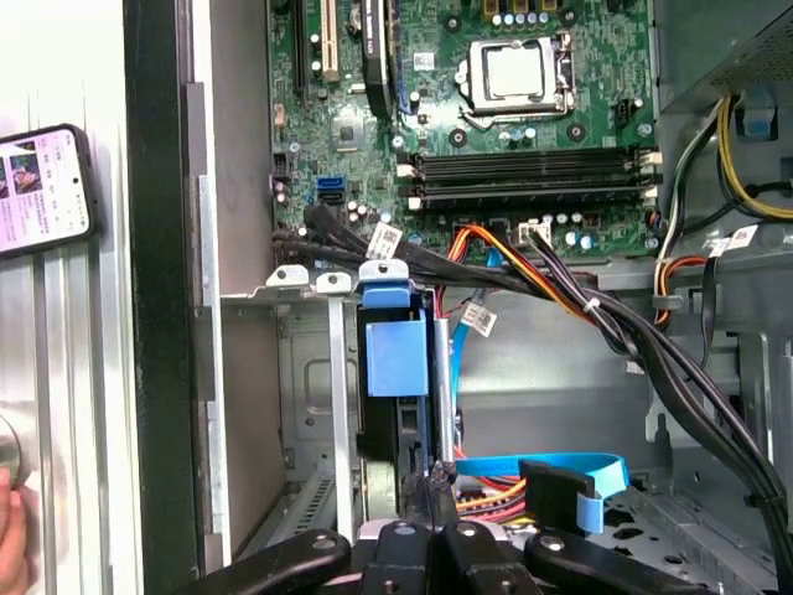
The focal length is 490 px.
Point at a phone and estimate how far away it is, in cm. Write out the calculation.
Position in the image: (43, 186)
Opposite edges: (39, 129), (48, 244)
Apparent size = √((48 − 39)² + (244 − 129)²) = 115 px
Physical size ≈ 7.8 cm
Distance from the camera = focal length × physical size / apparent size = 490 × 7.8 / 115 = 33.2 cm
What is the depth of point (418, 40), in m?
0.316
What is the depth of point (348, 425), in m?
0.178
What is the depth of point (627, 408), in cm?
32.6
